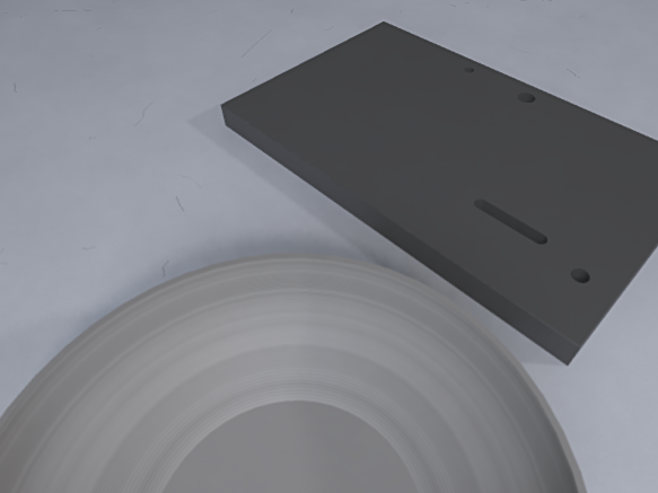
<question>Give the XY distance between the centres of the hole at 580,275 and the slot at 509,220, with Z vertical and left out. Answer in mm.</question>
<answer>approximately 35 mm</answer>
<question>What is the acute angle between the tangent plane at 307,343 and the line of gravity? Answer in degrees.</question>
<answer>approximately 54 deg</answer>
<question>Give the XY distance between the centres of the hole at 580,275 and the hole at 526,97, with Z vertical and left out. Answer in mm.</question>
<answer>approximately 118 mm</answer>
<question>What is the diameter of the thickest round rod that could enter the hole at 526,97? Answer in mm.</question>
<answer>approximately 9 mm</answer>
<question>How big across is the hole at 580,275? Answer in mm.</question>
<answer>approximately 7 mm</answer>
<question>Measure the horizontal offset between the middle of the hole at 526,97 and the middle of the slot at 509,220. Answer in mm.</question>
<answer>approximately 93 mm</answer>
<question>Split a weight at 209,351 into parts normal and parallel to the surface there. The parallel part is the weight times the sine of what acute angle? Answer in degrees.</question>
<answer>approximately 44 deg</answer>
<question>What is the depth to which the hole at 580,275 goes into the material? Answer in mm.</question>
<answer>approximately 5 mm</answer>
